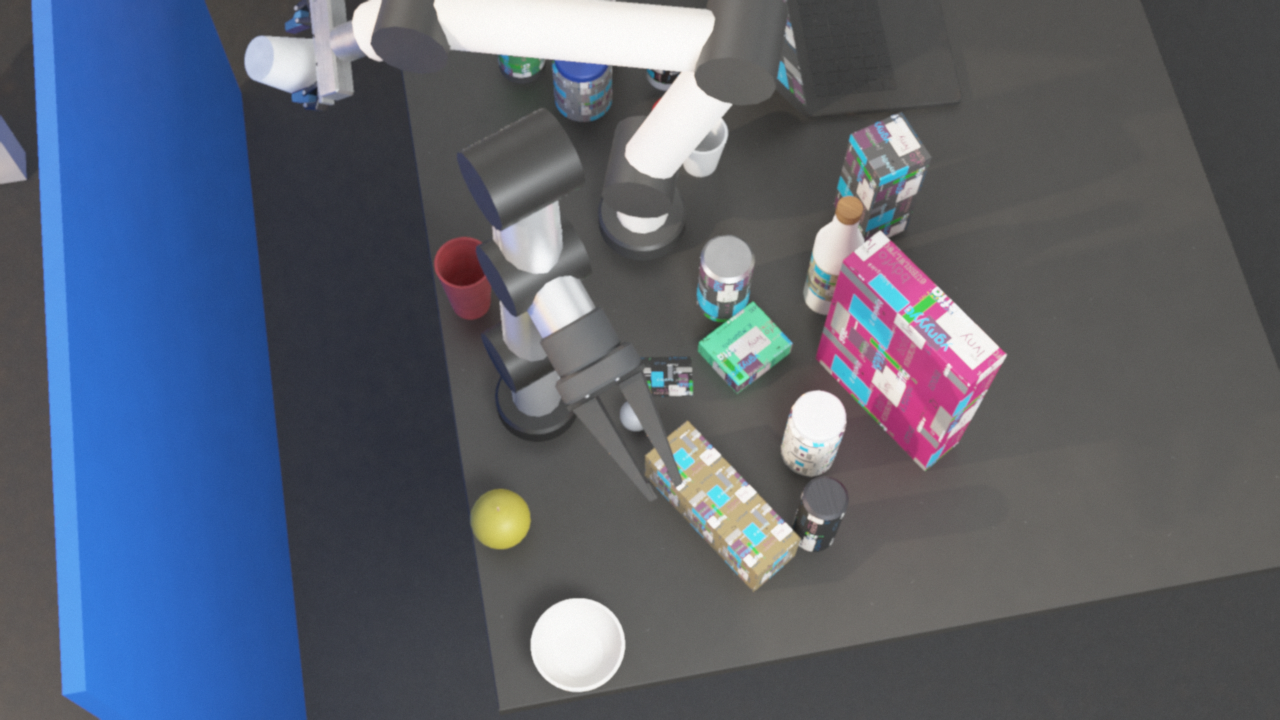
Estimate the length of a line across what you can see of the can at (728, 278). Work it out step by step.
True span ≈ 6.2 cm
Opposite edges: (699, 275), (750, 281)
Span in pixels = √((750 − 699)² + (281 − 275)²) = 51 px
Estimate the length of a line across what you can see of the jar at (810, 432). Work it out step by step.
True span ≈ 6.5 cm
Opposite edges: (787, 424), (839, 442)
Span in pixels = √((839 − 787)² + (442 − 424)²) = 55 px
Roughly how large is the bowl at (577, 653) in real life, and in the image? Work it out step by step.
True span ≈ 10.6 cm
Opposite edges: (577, 599), (577, 691)
Span in pixels = 691 − 599 = 92 px
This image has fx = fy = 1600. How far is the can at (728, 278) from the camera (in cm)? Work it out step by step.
Depth = focal length × true span ÷ span in pixels = 1600 × 6.2 ÷ 51 = 194.5 cm
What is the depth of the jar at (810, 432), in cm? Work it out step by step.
Depth = focal length × true span ÷ span in pixels = 1600 × 6.5 ÷ 55 = 189.1 cm
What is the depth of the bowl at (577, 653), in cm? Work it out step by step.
Depth = focal length × true span ÷ span in pixels = 1600 × 10.6 ÷ 92 = 184.3 cm
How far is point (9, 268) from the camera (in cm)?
288.7
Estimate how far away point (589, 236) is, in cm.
209.8
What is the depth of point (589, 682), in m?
1.849
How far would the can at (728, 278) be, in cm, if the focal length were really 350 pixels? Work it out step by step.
Depth = focal length × true span ÷ span in pixels = 350 × 6.2 ÷ 51 = 42.5 cm
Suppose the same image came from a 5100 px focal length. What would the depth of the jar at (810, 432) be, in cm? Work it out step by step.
Depth = focal length × true span ÷ span in pixels = 5100 × 6.5 ÷ 55 = 602.7 cm
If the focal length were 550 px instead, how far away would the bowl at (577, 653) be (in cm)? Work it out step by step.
Depth = focal length × true span ÷ span in pixels = 550 × 10.6 ÷ 92 = 63.4 cm
